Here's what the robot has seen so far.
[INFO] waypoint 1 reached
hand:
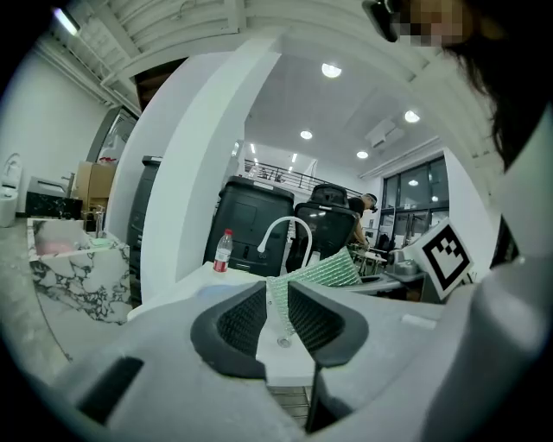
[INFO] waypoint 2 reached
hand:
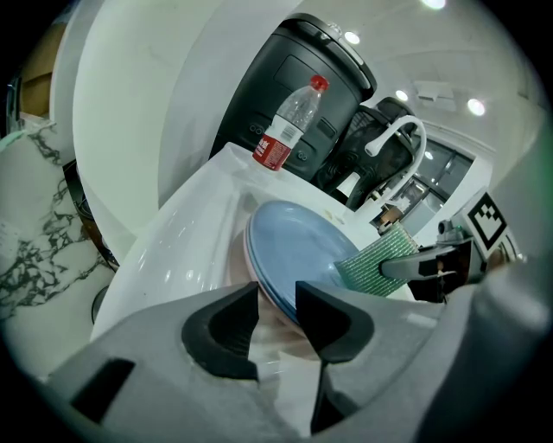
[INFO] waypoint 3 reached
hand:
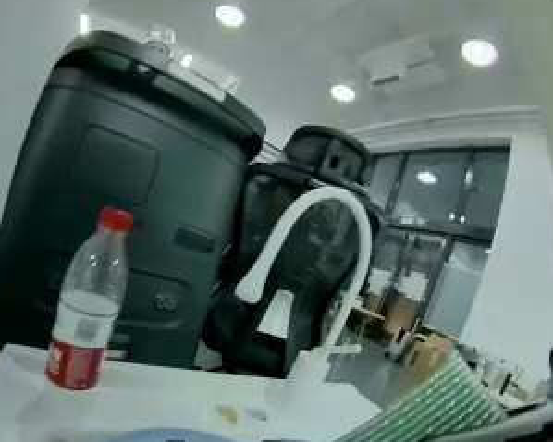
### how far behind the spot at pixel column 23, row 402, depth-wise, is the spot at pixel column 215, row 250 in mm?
517 mm

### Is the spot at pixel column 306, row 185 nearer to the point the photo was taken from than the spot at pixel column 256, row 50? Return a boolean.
True

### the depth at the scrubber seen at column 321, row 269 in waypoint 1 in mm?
168 mm

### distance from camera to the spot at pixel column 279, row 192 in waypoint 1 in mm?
851 mm

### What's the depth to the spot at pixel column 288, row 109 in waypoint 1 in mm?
4142 mm

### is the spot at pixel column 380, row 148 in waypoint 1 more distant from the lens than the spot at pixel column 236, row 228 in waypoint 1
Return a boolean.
True

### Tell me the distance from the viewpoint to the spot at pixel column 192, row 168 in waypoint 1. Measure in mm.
434 mm

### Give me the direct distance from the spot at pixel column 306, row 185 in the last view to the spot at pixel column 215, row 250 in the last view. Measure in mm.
370 mm

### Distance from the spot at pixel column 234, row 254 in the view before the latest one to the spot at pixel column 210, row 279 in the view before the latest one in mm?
42 mm

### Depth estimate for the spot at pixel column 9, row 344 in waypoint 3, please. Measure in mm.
224 mm

